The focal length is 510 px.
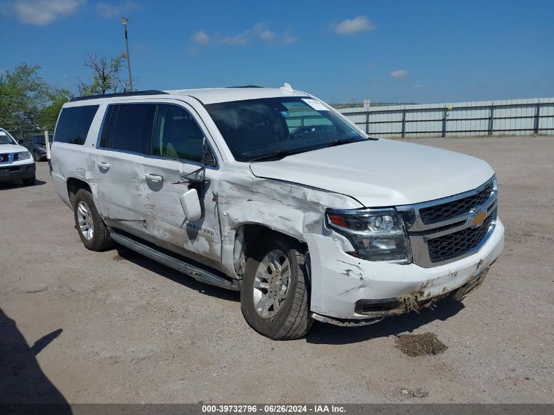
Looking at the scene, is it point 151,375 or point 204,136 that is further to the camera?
point 204,136

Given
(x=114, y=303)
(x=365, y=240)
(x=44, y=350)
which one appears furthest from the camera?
(x=114, y=303)

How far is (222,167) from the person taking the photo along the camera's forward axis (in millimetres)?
4266

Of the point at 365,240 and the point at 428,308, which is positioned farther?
the point at 428,308

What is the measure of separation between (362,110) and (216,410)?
97.6ft

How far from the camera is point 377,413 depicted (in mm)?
3168

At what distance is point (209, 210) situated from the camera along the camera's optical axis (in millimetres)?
4402

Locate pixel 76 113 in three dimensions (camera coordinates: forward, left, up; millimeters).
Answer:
(6914, 2738, 1279)

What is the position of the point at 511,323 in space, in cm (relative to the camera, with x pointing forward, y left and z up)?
(428, -198, -98)

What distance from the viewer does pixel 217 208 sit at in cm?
430

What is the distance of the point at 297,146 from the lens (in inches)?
181

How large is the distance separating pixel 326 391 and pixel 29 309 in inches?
127

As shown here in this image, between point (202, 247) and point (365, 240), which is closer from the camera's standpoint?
point (365, 240)

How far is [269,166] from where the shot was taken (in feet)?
13.0

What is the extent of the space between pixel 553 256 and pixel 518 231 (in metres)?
1.08

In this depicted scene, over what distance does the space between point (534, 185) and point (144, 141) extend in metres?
8.50

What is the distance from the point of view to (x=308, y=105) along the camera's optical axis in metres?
5.46

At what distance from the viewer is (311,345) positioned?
13.4 ft

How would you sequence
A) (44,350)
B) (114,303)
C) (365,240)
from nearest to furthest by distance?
(365,240) < (44,350) < (114,303)

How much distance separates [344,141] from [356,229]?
174cm

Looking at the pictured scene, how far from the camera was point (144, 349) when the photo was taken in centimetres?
412

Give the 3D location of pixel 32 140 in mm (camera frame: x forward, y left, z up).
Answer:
(25328, 12225, 3343)

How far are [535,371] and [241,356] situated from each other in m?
2.12
